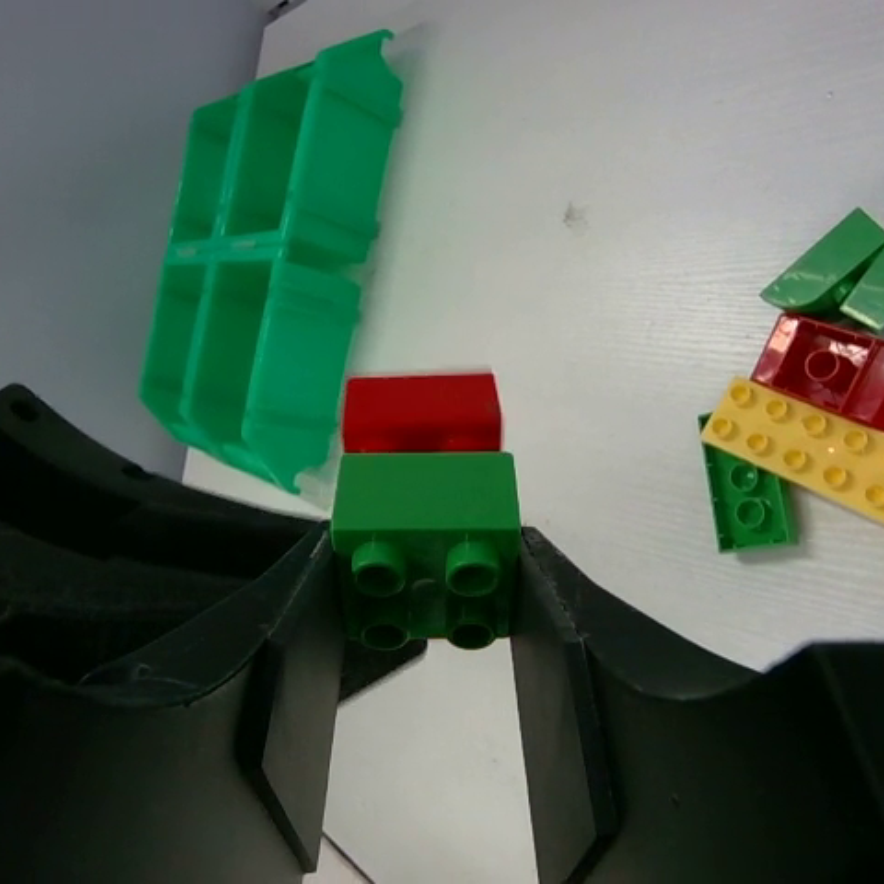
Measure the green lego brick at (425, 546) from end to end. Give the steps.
Actual span ~ 3.4 cm
Opposite edges: (423, 453), (427, 635)
Span in pixels = sqrt((427 - 423)**2 + (635 - 453)**2) = 182 px
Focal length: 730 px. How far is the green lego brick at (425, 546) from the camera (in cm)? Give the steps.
Depth = focal length * actual span / span in pixels = 730 * 3.4 / 182 = 13.6 cm
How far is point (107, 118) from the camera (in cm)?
73.3
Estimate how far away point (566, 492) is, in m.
0.399
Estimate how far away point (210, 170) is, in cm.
69.7
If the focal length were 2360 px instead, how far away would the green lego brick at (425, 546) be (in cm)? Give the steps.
Depth = focal length * actual span / span in pixels = 2360 * 3.4 / 182 = 44.1 cm
